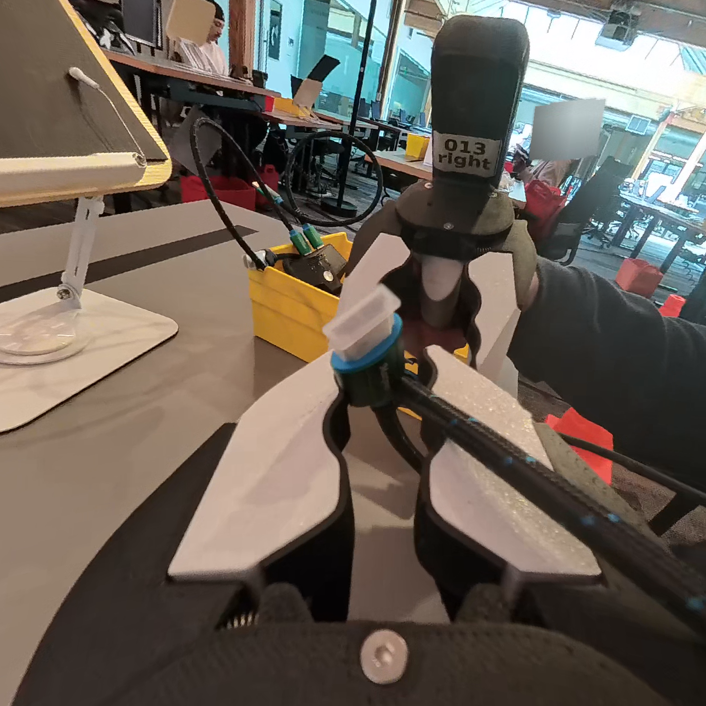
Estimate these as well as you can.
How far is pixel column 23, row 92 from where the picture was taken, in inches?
Around 14.0 inches
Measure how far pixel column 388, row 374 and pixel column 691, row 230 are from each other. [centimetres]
Around 503.5 centimetres
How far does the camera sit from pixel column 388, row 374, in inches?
Around 4.0 inches
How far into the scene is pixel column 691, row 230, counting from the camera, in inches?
Around 144.7 inches
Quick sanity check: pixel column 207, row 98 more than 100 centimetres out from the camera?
Yes
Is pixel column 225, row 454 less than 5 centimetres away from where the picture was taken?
No
